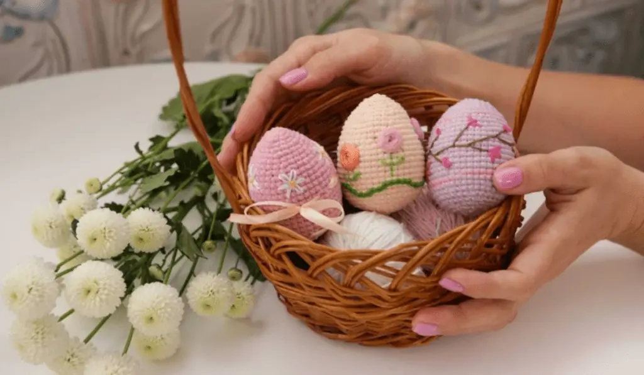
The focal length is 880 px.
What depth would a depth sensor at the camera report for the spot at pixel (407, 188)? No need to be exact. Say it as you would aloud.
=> twenty-two inches
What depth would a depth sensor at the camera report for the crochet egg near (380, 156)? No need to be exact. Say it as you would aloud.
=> twenty-two inches
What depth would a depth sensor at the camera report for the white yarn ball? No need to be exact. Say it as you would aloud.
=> twenty-one inches
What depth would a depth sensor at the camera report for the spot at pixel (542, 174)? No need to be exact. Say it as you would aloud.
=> twenty-one inches
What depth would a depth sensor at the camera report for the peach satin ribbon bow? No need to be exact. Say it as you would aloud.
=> twenty-one inches
